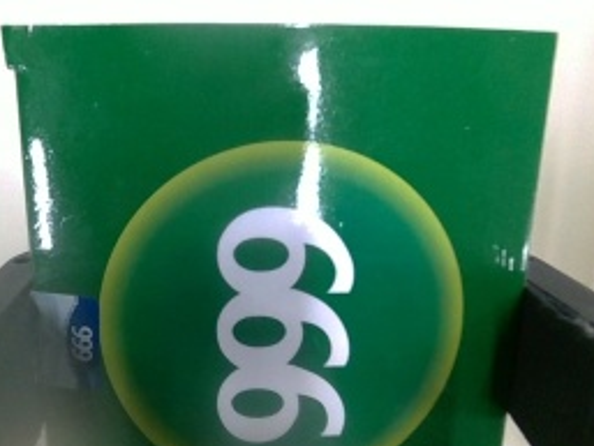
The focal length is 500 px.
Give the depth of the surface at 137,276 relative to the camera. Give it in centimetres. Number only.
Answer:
7.3
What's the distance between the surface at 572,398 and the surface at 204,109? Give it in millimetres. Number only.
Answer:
66
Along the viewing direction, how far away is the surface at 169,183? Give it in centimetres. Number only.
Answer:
7.2
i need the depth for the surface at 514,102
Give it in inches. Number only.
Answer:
3.0
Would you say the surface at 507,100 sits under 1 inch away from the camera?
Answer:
No
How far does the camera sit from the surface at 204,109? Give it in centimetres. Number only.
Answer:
7.1
